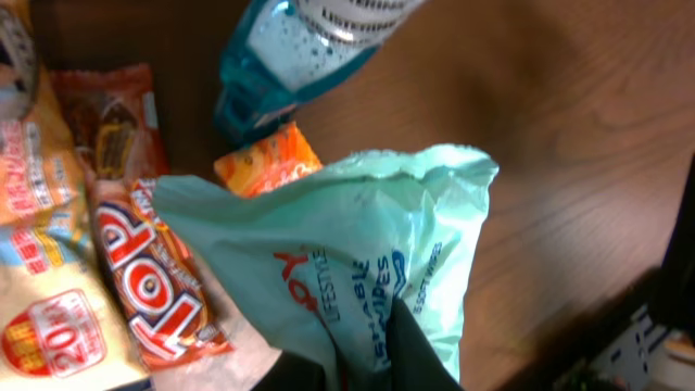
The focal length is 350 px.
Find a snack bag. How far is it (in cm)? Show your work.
Location: (106, 99)
Endpoints: (99, 74), (184, 362)
Size in pixels = √((184 − 99)² + (362 − 74)²) = 300 px
Actual size ≈ 16.3 cm
Distance from the camera = focal length × actual size ÷ size in pixels = 350 × 16.3 ÷ 300 = 19.0 cm
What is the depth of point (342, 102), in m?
0.251
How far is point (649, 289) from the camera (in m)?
0.404
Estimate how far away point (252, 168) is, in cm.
19.9
